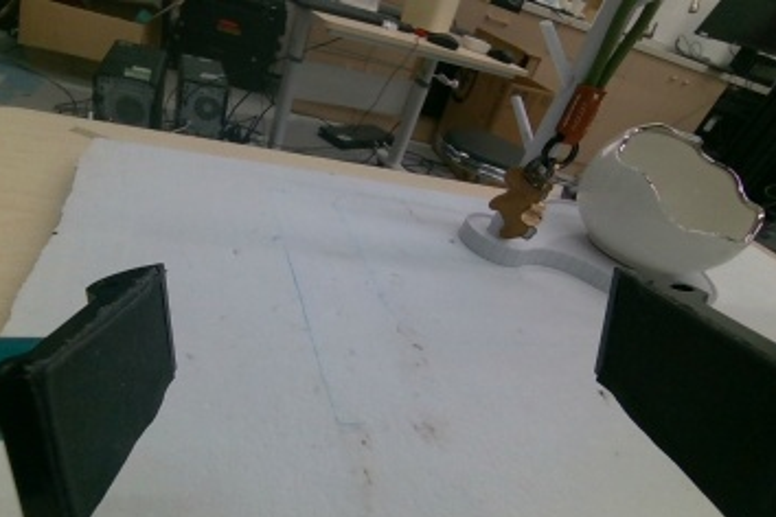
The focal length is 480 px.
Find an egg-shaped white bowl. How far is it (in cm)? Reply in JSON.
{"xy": [658, 224], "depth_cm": 35.7}
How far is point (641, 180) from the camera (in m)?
0.359
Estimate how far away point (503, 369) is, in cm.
26.4
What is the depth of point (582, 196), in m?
0.413
